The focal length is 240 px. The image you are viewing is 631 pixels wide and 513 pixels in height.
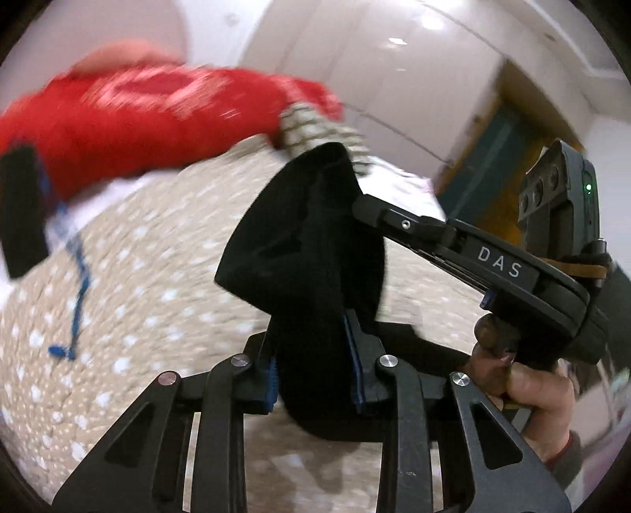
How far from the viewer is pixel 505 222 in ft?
7.52

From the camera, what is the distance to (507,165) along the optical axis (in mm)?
2348

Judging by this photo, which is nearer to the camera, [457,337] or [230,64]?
[457,337]

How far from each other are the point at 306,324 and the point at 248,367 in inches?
1.24

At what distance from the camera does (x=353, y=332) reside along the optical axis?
0.10 m

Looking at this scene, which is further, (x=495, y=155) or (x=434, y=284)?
(x=495, y=155)

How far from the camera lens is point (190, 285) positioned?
0.798 feet

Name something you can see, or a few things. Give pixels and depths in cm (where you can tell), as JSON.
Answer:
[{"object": "beige dotted quilt", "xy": [150, 277], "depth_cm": 22.6}, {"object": "black pants", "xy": [312, 253]}, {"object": "black phone", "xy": [19, 212]}, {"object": "blue lanyard", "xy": [76, 322]}]

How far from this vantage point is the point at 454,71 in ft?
4.57

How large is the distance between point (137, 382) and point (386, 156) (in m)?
2.26

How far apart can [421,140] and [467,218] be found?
1.76m

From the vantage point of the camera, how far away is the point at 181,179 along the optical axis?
38.1cm

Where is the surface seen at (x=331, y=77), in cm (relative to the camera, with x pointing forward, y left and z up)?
(169.4, -16.7, 157.8)

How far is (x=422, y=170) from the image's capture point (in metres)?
1.97

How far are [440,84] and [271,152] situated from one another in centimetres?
193.6

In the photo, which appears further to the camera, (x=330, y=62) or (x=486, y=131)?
(x=486, y=131)

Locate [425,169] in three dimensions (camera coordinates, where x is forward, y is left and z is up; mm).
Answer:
(1958, -1041, 817)

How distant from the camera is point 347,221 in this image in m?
0.14
